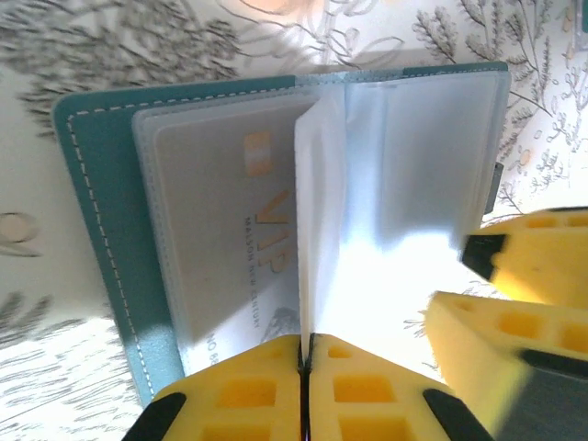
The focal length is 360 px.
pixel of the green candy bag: can't see any green candy bag
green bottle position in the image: no green bottle in this image
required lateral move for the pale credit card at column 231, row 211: left
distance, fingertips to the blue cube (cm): not visible
